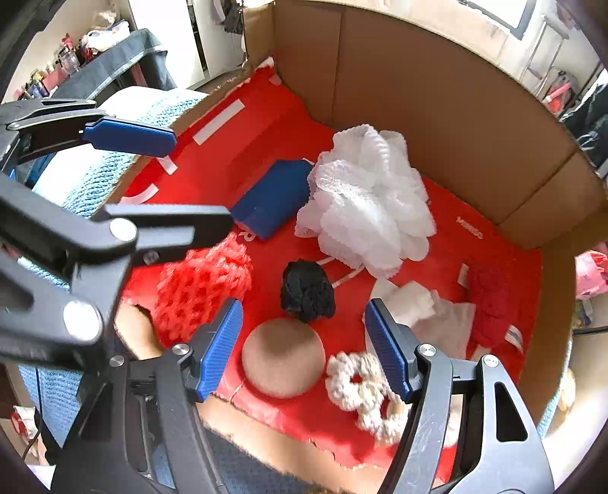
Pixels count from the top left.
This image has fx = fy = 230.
The distance separating the point at (152, 170) and the black scrunchie at (307, 291) is roughly 138 mm.
Of the black scrunchie at (307, 291) and the point at (395, 369), the one sitting further away is the black scrunchie at (307, 291).
From the camera, the point at (452, 116) is more distant than the point at (131, 344) by 32 mm.
Measured from the camera, the point at (368, 89) is 168 mm away.
The camera is separated from the point at (401, 101) by 160 mm.
The point at (205, 121) has a depth from the camera of 159 mm.
As the crow flies, the point at (205, 121) to the point at (452, 116) is 200 mm.
